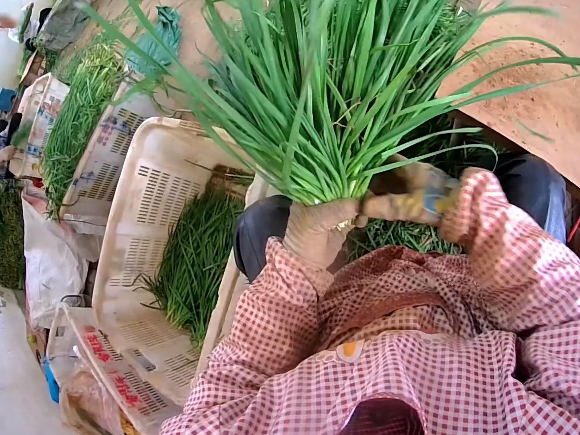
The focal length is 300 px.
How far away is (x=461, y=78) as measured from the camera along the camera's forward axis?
396mm

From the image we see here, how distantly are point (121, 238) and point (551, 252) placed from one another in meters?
0.994

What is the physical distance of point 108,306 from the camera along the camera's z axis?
0.823 m

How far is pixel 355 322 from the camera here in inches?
13.97

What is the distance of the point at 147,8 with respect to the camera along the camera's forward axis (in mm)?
1435

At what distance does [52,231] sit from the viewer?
124.2 cm

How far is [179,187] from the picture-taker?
0.977 metres

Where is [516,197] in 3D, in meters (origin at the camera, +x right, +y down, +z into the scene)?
(0.301, -0.018, 0.320)

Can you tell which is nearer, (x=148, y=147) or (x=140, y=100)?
(x=148, y=147)

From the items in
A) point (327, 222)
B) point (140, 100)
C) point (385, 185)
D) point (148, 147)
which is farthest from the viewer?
point (140, 100)

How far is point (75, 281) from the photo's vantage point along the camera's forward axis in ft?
3.867

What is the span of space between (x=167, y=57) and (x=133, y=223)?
0.867 meters

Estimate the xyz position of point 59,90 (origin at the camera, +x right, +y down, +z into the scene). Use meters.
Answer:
(-1.445, -0.727, 1.339)

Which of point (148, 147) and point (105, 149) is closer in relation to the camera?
point (148, 147)

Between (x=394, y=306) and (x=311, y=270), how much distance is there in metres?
0.119

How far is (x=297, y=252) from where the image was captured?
1.136 ft

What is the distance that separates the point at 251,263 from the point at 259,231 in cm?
5.4

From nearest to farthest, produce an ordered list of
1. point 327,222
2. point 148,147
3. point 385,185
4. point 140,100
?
1. point 327,222
2. point 385,185
3. point 148,147
4. point 140,100

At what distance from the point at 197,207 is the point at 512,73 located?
0.968 meters

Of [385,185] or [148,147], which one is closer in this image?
[385,185]

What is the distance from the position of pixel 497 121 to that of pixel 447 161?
376 millimetres

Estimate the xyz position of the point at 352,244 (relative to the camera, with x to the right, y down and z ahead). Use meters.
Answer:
(0.176, 0.076, 0.840)

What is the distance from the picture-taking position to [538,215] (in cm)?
30.0
